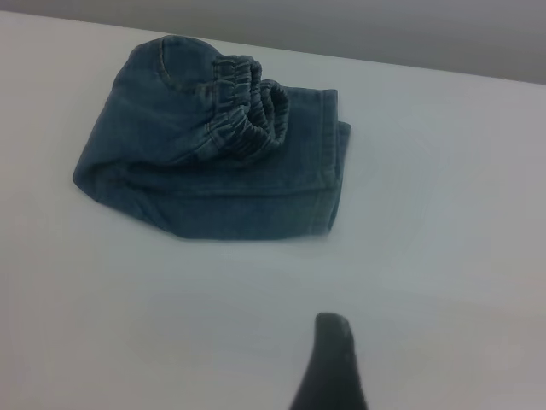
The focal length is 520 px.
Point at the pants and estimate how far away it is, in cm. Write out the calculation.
Location: (214, 188)
Opposite edges: (106, 103), (340, 196)
Size in pixels = sqrt((340 - 106)^2 + (196 - 103)^2) = 252 px
Actual size: about 29.6 cm
Depth = focal length * actual size / size in pixels = 520 * 29.6 / 252 = 61.1 cm
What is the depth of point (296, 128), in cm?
65.4
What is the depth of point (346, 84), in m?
0.73
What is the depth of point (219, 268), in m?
0.54
